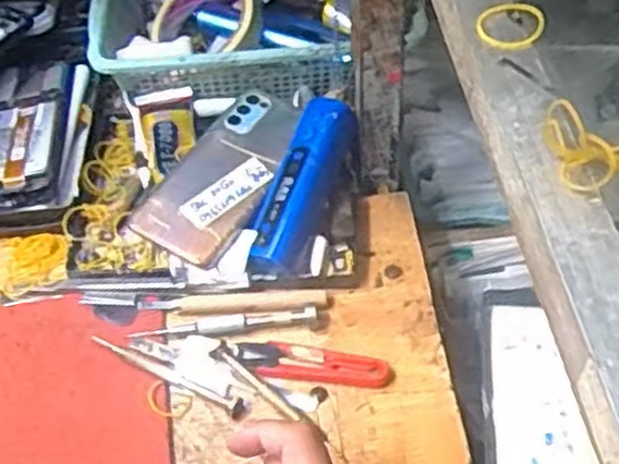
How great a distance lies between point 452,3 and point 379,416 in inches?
9.63

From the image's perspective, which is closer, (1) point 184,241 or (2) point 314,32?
(1) point 184,241

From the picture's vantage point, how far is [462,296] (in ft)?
2.205

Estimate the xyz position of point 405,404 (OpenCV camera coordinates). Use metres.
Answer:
(0.059, 0.106, 0.499)

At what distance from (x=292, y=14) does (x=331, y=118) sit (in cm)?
16.4

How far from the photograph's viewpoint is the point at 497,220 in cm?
72.1

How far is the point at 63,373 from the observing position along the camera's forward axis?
52.0cm

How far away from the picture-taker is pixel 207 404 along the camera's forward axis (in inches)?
19.83

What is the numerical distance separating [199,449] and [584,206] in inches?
11.33

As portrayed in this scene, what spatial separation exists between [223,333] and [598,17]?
29.9cm

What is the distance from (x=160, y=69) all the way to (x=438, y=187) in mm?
275

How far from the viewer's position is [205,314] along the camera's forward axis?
21.45 inches

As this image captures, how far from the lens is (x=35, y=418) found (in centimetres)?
49.9

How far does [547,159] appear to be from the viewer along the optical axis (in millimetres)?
315

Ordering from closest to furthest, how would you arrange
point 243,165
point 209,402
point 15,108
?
point 209,402 → point 243,165 → point 15,108

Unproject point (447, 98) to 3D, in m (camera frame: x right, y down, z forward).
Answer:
(0.132, -0.128, 0.780)

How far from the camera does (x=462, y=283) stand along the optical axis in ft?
2.200

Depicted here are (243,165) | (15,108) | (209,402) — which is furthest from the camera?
(15,108)

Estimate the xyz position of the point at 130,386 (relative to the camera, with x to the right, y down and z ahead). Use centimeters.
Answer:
(-11.3, 9.7, 50.8)

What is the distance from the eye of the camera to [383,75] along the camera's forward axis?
1.808 ft

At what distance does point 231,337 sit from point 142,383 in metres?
0.065

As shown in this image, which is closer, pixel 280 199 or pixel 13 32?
pixel 280 199

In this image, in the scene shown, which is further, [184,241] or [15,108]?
[15,108]
